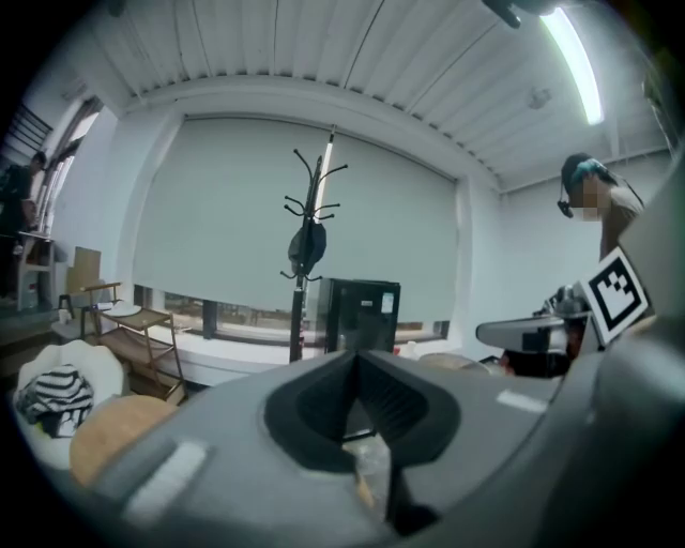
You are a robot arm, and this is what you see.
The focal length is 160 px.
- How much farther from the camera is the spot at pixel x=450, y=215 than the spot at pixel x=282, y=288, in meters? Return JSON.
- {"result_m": 0.54}
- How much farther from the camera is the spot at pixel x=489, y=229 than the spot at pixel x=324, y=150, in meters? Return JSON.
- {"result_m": 0.45}
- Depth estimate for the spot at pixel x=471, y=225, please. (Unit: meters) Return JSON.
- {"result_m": 1.59}
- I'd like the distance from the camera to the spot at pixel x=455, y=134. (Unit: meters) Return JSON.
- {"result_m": 1.31}
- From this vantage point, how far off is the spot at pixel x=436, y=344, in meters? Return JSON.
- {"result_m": 1.63}
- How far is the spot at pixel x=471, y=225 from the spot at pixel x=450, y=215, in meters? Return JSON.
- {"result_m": 0.28}
